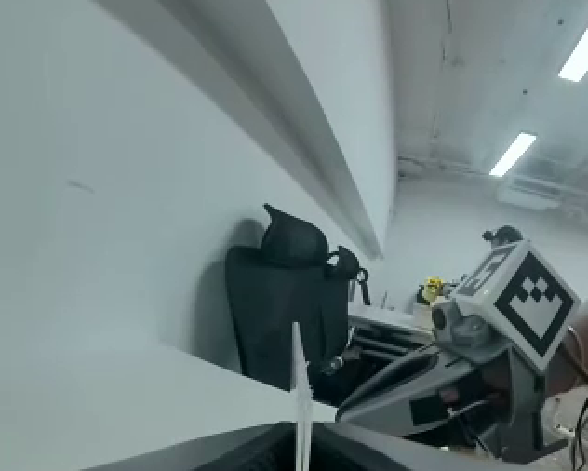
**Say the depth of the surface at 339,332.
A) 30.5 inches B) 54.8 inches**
B)

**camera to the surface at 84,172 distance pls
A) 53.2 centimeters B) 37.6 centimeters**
B)

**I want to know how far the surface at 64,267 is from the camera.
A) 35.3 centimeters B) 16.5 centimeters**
A)

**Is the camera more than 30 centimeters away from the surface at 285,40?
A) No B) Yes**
B)

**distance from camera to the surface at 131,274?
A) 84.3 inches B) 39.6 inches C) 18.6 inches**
C)

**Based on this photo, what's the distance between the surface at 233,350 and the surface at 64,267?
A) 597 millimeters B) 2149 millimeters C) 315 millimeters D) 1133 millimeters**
A)

